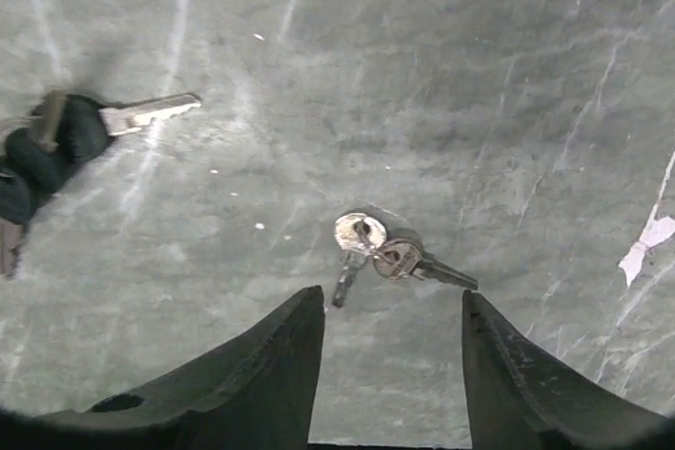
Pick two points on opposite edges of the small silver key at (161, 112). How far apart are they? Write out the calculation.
Physical size ≈ 3.2 cm
Endpoints: (104, 123), (200, 105)
Size in the image = √((200 - 104)² + (123 - 105)²) = 98 px
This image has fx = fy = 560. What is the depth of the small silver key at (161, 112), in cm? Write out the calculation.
Distance from the camera = focal length · physical size / size in the image = 560 · 3.2 / 98 = 18.3 cm
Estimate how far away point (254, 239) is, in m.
0.212
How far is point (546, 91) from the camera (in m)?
0.191
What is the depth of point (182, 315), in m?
0.228
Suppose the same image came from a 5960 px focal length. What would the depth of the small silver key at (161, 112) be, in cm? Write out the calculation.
Distance from the camera = focal length · physical size / size in the image = 5960 · 3.2 / 98 = 194.6 cm
